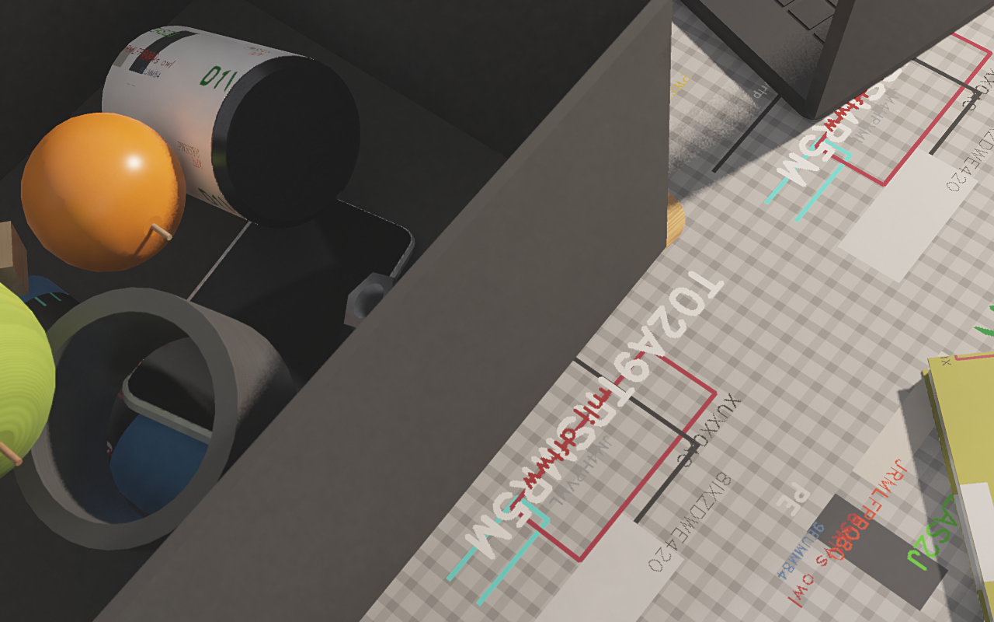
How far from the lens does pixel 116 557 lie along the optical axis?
0.542 meters

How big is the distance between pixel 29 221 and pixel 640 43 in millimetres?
257

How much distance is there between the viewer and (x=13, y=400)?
412mm

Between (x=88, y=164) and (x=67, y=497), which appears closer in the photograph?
(x=67, y=497)

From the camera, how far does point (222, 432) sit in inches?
17.19

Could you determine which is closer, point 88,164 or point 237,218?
point 88,164

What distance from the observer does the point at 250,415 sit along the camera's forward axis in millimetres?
445

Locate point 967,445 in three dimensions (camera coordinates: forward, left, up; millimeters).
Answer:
(515, -191, -55)

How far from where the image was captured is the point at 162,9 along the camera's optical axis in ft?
2.199

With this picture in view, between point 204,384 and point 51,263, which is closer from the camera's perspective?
point 204,384

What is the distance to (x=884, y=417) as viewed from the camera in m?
0.538

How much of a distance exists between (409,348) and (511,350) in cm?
8.5

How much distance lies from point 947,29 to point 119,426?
426mm

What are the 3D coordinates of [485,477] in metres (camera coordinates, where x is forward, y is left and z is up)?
(0.545, 0.005, -0.072)

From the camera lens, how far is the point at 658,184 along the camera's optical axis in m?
0.532

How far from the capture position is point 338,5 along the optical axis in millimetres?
609

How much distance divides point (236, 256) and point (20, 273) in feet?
0.298
